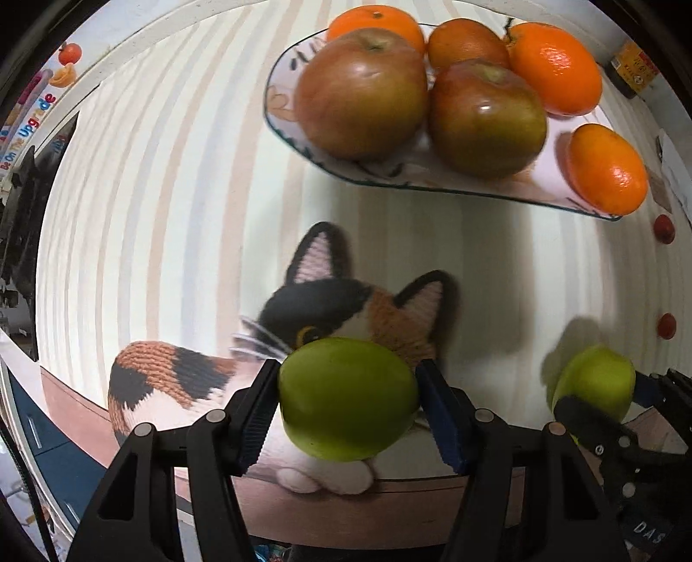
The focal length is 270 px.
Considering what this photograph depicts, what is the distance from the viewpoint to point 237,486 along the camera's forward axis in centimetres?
13.7

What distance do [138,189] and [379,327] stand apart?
0.211 m

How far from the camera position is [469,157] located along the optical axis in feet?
0.328

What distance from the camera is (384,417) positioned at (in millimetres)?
86

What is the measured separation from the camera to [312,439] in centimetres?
8.6

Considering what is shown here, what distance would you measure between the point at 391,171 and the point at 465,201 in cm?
4.8

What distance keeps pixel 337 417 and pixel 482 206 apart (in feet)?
0.439

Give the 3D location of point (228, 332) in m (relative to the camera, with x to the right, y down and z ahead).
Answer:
(-0.069, 0.022, 0.141)

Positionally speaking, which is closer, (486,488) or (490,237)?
(486,488)

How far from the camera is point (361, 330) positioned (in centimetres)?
13.6

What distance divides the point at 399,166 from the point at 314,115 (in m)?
0.053

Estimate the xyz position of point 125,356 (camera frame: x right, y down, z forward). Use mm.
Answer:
(-170, 48, 147)

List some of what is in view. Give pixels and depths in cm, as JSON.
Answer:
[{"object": "cat mat", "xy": [173, 376], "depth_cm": 14.3}, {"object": "plate", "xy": [281, 100], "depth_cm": 12.0}]

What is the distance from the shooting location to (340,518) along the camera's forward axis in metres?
0.132

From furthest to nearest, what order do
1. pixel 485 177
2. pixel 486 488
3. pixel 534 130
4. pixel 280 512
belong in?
pixel 280 512, pixel 485 177, pixel 534 130, pixel 486 488

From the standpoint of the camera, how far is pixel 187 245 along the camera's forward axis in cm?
14.6

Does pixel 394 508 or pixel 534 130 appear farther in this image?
pixel 394 508

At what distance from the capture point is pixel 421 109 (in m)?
0.088
